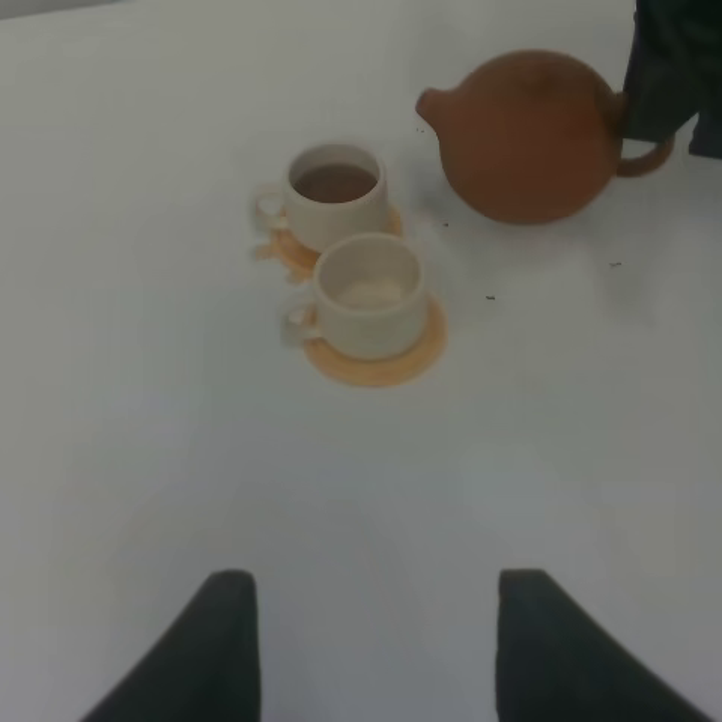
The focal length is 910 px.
To line the gripper up with the round orange coaster at 390,372, it needs to move 1.0 cm right.
The fingertips would come level with the round orange coaster at 390,372 after a forward move of 23.3 cm.
